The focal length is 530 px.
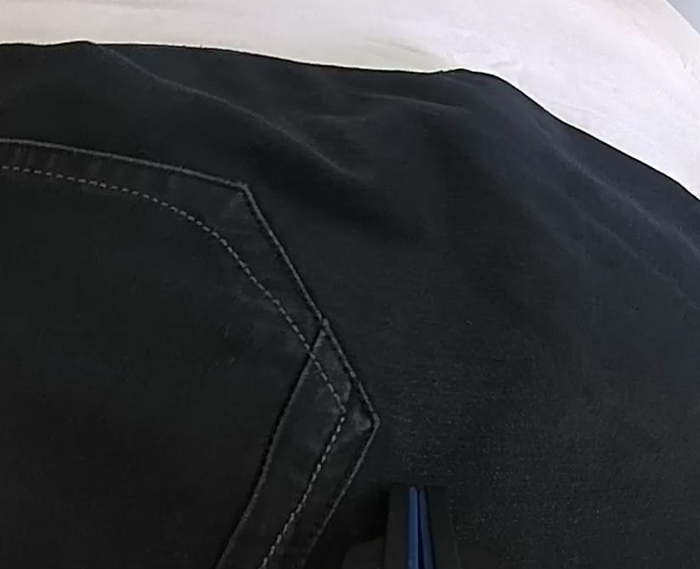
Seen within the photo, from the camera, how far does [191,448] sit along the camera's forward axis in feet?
0.33

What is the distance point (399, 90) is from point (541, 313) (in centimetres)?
9.5

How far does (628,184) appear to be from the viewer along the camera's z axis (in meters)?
0.20

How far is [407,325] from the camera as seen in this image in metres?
0.13

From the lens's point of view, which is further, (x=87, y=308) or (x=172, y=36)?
(x=172, y=36)

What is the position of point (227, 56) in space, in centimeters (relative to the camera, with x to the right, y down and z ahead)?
(-4.4, -8.1, 17.1)

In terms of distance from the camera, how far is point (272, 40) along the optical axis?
205 millimetres

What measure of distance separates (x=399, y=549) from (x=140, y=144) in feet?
0.38

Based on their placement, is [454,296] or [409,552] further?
[454,296]

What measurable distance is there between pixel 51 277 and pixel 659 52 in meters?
0.58

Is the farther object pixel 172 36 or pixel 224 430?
pixel 172 36

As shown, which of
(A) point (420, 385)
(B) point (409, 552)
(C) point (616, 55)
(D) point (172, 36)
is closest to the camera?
(B) point (409, 552)

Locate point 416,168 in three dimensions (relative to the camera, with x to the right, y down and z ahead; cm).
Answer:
(2.0, -3.6, 15.8)

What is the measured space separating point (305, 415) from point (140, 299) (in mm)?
45

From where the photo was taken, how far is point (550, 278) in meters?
0.15

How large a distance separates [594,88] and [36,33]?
318 millimetres

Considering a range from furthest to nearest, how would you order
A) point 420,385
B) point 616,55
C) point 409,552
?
1. point 616,55
2. point 420,385
3. point 409,552

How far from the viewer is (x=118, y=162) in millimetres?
126

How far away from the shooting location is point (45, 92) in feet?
0.42

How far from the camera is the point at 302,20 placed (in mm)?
225

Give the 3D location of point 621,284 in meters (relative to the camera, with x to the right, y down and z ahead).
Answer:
(0.093, -0.002, 0.165)

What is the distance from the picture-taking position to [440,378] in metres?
0.13

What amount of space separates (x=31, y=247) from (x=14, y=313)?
0.68 inches
